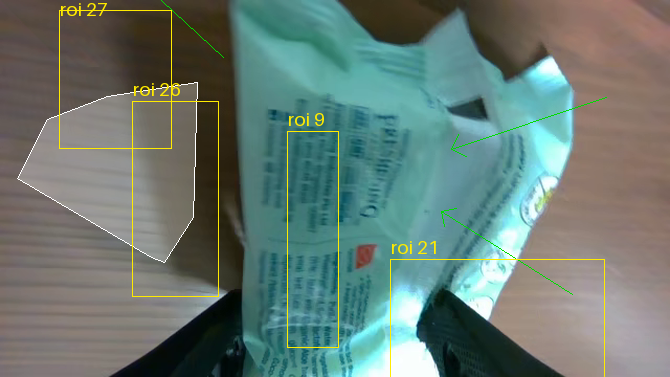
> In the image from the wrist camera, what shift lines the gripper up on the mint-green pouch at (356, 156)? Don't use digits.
One centimetre to the right, four centimetres up.
